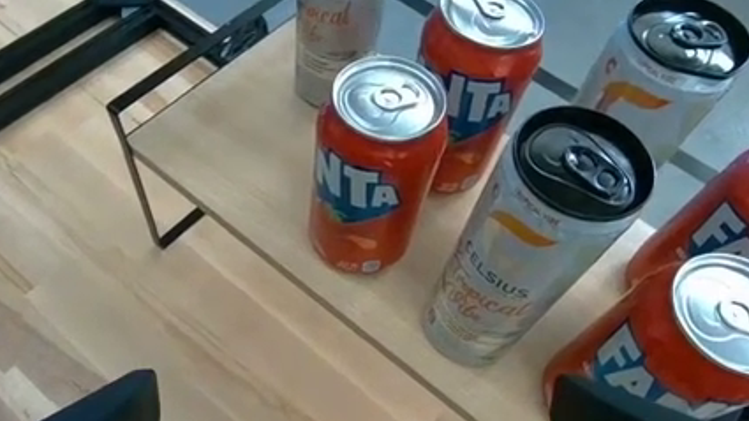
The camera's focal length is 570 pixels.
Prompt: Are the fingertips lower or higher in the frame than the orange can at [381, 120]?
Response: In the frame, the fingertips appear lower than the orange can at [381, 120].

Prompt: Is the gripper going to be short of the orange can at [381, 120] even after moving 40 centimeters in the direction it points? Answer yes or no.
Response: No

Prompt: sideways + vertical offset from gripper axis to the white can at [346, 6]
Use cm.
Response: Move the gripper 0.7 centimeters to the right and 9.9 centimeters up.

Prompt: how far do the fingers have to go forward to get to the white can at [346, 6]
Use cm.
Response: 28.5 centimeters.

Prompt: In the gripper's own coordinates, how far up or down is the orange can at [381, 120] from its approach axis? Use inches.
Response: It's 1.5 inches up.

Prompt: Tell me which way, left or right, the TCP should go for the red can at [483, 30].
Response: The answer is right.

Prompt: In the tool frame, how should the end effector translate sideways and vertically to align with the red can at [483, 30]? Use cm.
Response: The in-plane displacement from the gripper axis to the red can at [483, 30] amounts to 7.5 centimeters to the right and 8.1 centimeters up.

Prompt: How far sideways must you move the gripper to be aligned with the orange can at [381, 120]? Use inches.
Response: 0.8 inches to the right, roughly.

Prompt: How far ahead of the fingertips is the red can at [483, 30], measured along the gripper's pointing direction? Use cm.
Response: The red can at [483, 30] is 22.7 centimeters ahead.

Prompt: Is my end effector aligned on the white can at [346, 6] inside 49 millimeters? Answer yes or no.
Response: No

